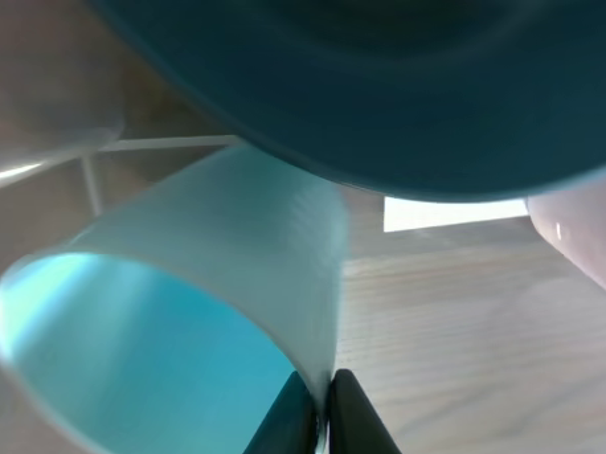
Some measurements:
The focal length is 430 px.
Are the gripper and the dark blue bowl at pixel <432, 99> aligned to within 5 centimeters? No
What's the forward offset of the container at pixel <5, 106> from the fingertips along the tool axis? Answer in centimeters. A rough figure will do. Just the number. 8
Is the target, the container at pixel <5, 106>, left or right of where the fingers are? left
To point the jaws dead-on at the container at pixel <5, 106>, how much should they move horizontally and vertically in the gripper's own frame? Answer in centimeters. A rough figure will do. left 11 / up 5
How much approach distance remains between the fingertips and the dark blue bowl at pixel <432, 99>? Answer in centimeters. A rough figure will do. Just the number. 5
